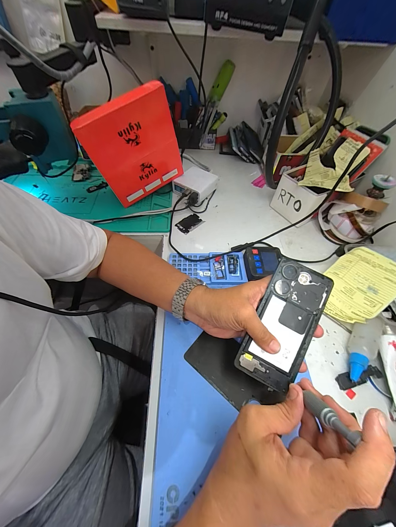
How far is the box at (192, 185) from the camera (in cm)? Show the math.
Edges: (175, 178), (209, 195)
True size parallel to the image plane ~ 10.0 cm
Apparent size = sqrt((209 - 175)**2 + (195 - 178)**2) = 38 px
Focal length ~ 200 px
Distance from the camera = focal length * true size / apparent size = 200 * 10.0 / 38 = 52.6 cm
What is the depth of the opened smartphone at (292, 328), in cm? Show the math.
Edges: (310, 269), (259, 381)
True size parallel to the image plane ~ 16.5 cm
Apparent size = sqrt((310 - 259)**2 + (381 - 269)**2) = 123 px
Distance from the camera = focal length * true size / apparent size = 200 * 16.5 / 123 = 26.8 cm
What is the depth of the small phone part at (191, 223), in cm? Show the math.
Edges: (179, 230), (199, 216)
True size parallel to the image plane ~ 5.8 cm
Apparent size = sqrt((199 - 179)**2 + (230 - 216)**2) = 24 px
Distance from the camera = focal length * true size / apparent size = 200 * 5.8 / 24 = 48.3 cm
